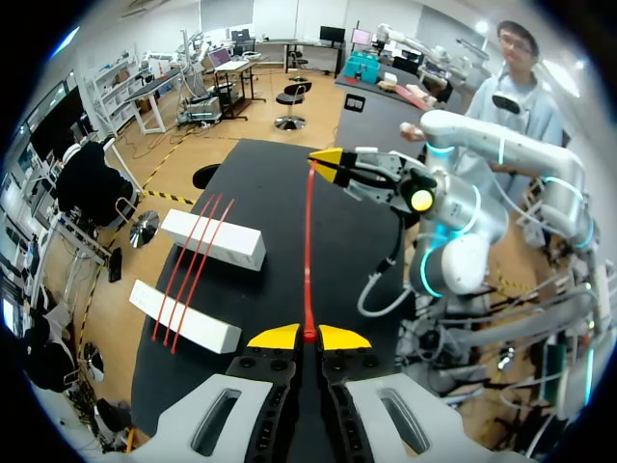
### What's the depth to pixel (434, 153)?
435 millimetres

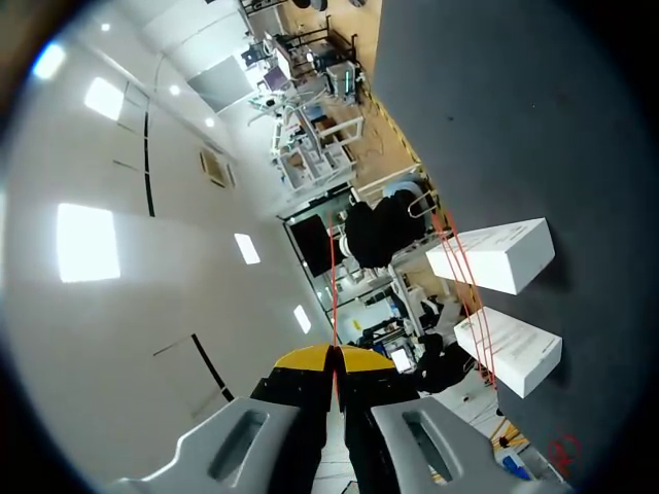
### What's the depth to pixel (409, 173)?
1736 millimetres

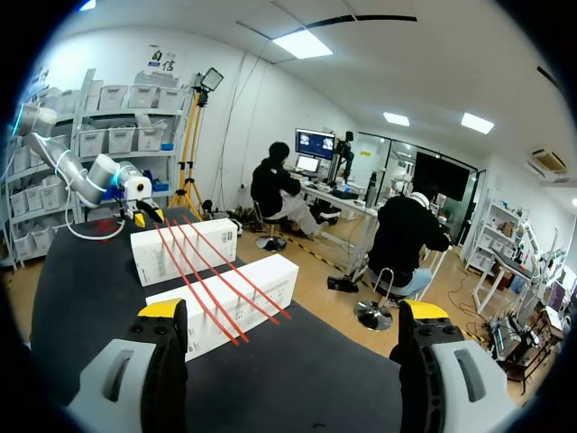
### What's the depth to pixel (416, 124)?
3344 millimetres

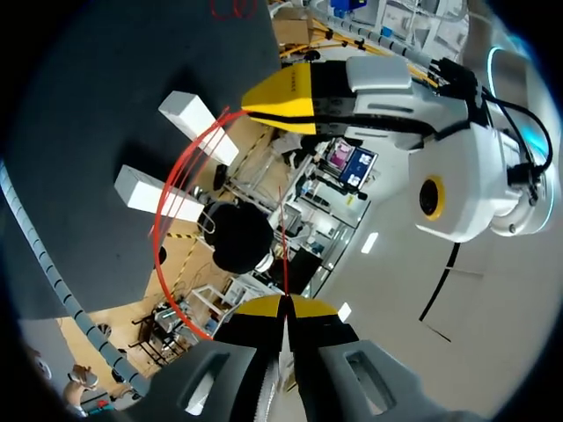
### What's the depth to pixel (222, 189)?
2163 millimetres

